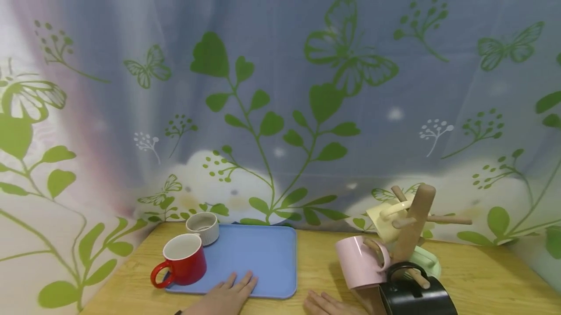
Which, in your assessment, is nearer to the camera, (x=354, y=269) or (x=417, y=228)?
(x=417, y=228)

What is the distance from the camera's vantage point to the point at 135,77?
39.4cm

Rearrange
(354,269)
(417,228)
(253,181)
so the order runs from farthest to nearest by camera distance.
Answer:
(253,181) → (354,269) → (417,228)

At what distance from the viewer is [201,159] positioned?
0.535 meters

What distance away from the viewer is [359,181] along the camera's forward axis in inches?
20.47

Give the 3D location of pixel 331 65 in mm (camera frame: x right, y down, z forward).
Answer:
(89, -178, 383)

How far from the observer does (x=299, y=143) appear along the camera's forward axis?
47.0 cm

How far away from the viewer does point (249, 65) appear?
0.404m

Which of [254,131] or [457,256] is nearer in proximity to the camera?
[254,131]

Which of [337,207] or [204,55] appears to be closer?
[204,55]

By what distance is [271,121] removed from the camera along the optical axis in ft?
1.485

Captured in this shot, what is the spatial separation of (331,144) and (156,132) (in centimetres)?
36.2

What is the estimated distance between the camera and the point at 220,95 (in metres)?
0.439

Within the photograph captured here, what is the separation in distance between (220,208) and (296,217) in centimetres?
21.7

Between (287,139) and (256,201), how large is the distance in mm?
231

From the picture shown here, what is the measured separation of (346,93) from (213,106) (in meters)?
0.266

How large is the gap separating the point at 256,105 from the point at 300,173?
0.655 ft

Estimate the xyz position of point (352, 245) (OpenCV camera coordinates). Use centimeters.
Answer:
(15.4, 21.1, 47.5)

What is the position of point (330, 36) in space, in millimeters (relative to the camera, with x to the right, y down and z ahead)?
(81, -221, 360)

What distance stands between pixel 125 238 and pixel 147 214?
96mm

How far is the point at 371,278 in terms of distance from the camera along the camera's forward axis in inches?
16.44

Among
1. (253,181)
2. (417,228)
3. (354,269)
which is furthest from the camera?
(253,181)

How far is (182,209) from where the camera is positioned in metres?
0.657
